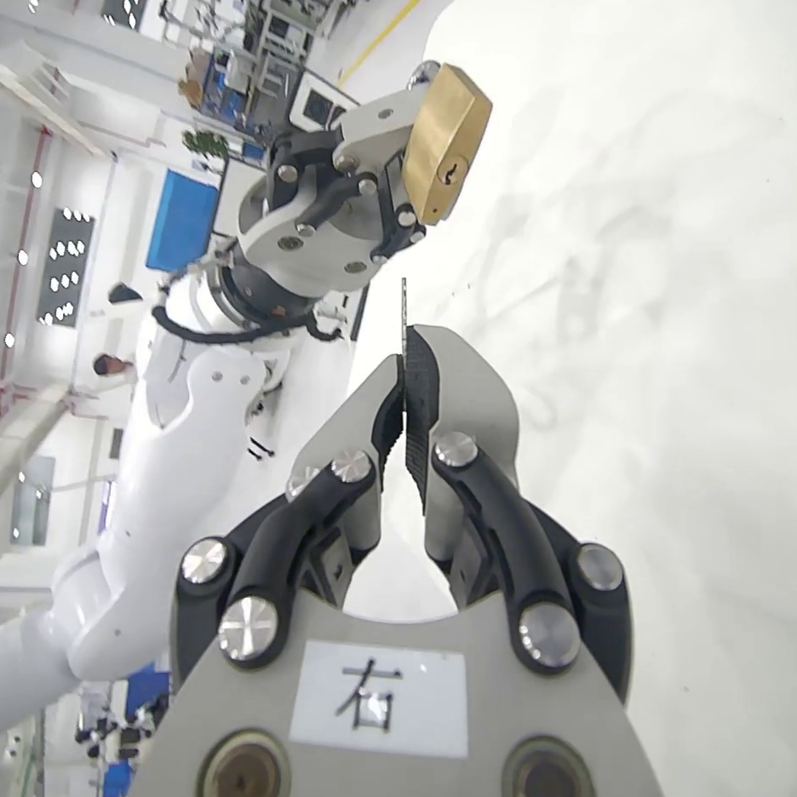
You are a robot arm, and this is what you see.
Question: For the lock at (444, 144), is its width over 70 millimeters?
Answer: nope

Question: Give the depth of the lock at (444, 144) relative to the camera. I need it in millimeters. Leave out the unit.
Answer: 160

